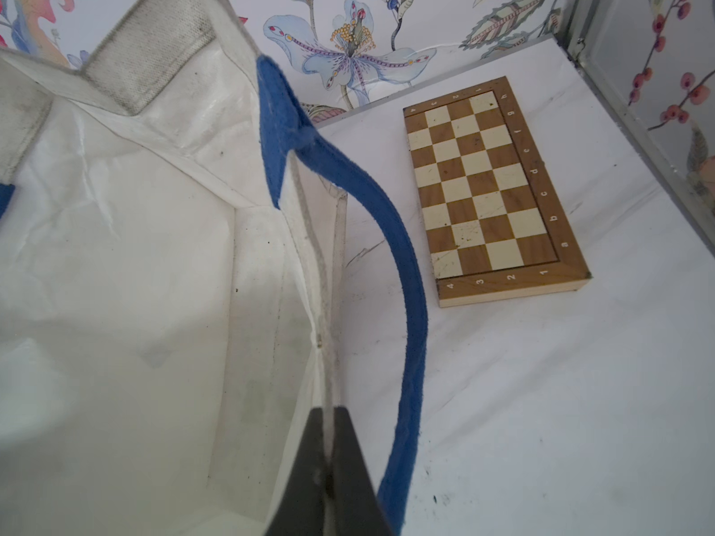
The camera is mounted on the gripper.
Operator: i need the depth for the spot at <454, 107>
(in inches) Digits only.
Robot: 14.5
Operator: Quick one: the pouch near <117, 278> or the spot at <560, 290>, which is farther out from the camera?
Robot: spot at <560, 290>
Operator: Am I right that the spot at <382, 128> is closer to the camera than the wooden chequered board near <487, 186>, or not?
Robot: Nope.
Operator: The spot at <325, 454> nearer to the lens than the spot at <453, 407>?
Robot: Yep.
